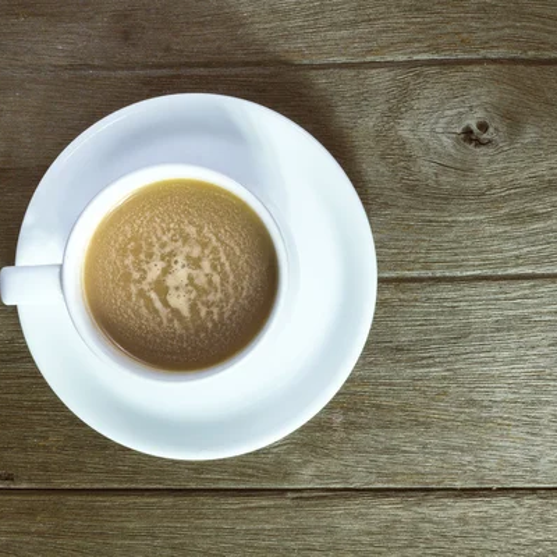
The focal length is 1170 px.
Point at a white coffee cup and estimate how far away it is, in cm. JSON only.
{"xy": [74, 268], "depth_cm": 45.2}
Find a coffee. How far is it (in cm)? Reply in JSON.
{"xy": [181, 275], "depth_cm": 47.3}
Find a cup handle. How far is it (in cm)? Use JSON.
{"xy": [31, 284], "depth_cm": 44.6}
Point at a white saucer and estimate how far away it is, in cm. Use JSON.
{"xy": [301, 332], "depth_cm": 48.8}
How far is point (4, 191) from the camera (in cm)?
52.5
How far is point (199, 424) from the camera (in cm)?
48.7
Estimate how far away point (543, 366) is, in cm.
52.3
